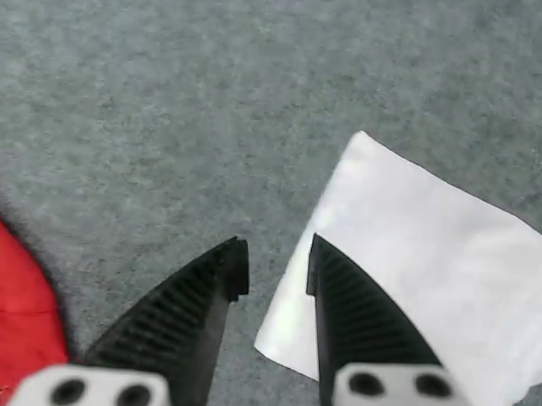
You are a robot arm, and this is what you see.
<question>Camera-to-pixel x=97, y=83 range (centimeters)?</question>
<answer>23.6</answer>
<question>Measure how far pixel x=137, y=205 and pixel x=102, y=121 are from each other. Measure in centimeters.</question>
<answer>5.4</answer>
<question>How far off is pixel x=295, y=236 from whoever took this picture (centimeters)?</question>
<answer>25.2</answer>
